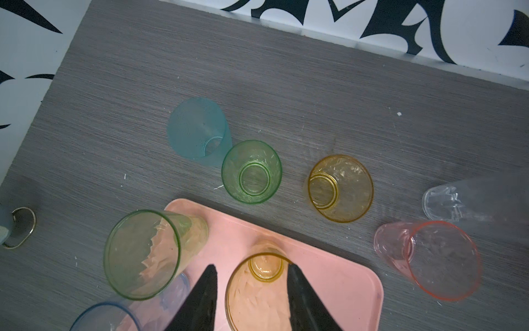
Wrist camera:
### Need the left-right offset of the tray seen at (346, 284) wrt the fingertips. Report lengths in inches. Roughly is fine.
Something like 6 in to the right.

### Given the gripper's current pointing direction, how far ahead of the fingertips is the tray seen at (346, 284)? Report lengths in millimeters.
Approximately 124 mm.

